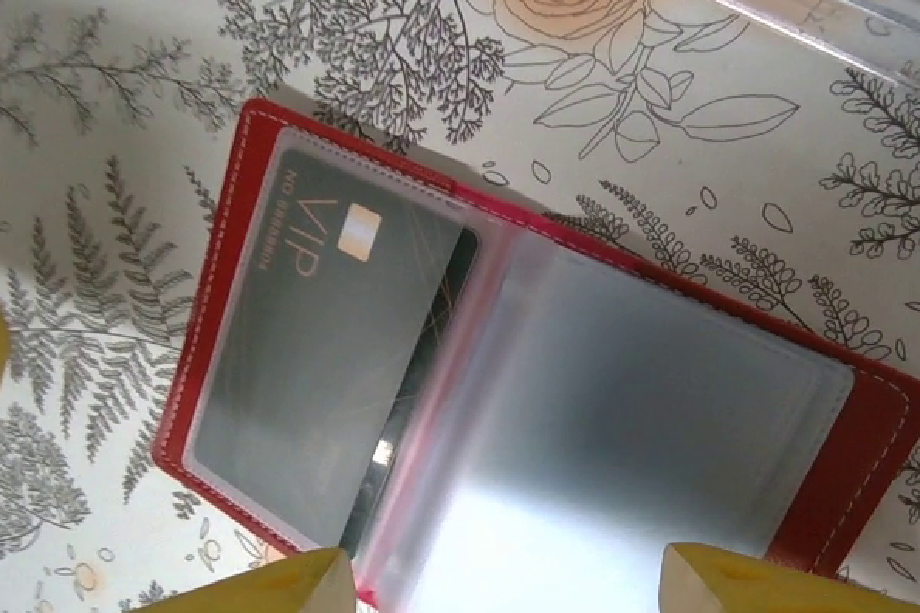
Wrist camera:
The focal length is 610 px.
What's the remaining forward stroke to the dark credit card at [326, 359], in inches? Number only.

2.3

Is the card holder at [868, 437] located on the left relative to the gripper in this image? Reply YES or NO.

NO

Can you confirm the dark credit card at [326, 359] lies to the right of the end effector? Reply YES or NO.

NO

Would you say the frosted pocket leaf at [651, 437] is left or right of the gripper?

right

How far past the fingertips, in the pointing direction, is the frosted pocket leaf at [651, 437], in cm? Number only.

3.6

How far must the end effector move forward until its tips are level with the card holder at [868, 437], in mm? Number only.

23

